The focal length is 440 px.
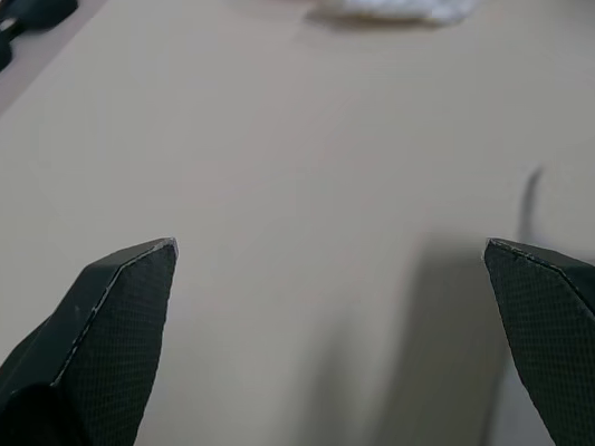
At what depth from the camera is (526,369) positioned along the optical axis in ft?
0.28

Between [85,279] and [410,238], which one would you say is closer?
[85,279]

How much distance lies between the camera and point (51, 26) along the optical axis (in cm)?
39.1

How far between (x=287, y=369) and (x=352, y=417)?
28 mm

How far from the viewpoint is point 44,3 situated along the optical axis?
0.38 meters

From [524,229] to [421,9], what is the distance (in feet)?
0.48

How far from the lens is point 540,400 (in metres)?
0.08

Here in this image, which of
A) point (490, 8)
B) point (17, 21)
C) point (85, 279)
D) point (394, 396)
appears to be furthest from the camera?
point (17, 21)

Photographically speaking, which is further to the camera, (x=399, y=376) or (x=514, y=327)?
(x=399, y=376)

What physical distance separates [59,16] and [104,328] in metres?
0.43

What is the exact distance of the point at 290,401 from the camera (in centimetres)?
15.7

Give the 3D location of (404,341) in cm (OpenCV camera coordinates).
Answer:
(3.9, 4.3, 16.1)

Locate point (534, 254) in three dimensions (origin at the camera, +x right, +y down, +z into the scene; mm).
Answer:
(46, 6, 85)

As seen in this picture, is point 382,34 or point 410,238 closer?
point 410,238

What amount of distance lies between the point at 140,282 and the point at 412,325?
113 mm

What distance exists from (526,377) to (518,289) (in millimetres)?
17

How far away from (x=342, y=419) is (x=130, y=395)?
99 millimetres

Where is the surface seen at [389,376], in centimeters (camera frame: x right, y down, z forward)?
(3.2, 5.4, 15.6)

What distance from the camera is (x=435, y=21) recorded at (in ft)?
0.83

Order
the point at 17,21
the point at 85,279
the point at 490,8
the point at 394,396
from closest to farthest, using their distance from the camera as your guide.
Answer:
the point at 85,279, the point at 394,396, the point at 490,8, the point at 17,21

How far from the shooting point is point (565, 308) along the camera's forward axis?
0.07 meters

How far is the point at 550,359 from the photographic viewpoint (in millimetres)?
76

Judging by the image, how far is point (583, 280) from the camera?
0.237ft
